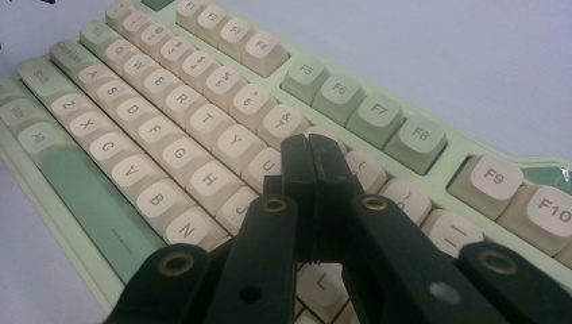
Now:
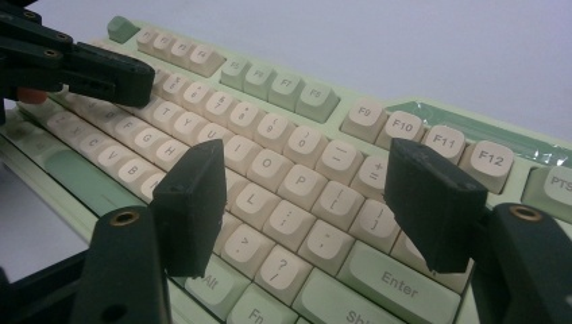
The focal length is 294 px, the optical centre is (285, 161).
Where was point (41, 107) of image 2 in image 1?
[47, 82]
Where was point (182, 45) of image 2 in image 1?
[236, 27]
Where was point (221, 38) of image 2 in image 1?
[275, 20]
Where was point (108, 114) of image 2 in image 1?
[131, 107]
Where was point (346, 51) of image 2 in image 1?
[432, 64]
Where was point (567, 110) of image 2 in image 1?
out of view
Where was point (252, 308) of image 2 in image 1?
out of view
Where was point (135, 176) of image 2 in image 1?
[160, 209]
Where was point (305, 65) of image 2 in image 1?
[380, 74]
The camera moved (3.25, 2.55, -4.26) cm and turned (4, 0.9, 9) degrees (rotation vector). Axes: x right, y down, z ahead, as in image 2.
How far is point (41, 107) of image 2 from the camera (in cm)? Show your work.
Match in image 1: (47, 82)
Lens distortion: small
Without the rotation = (47, 82) rotated by (-4, -0.9, -9) degrees = (34, 141)
Shift in y = 141 - 107 = 34 px
Pixels from centre = 141 - 161 = -20 px
Depth = (focal length * move down - pixels from centre * move ahead) / shift = (294 * 2.55 - (-20) * (-4.26)) / 34 = (749.7 - 85.2) / 34 = 664.5 / 34 = 19.5 cm
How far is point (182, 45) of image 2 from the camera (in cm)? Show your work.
Match in image 1: (236, 27)
Lens distortion: small
Without the rotation = (236, 27) rotated by (-4, -0.9, -9) degrees = (214, 60)
Shift in x = 214 - 182 = 32 px
Pixels from centre = 214 - 285 = -71 px
Depth = (focal length * move right - pixels from centre * move ahead) / shift = (294 * 3.25 - (-71) * (-4.26)) / 32 = (955.5 - 302.46) / 32 = 653.04 / 32 = 20.4 cm
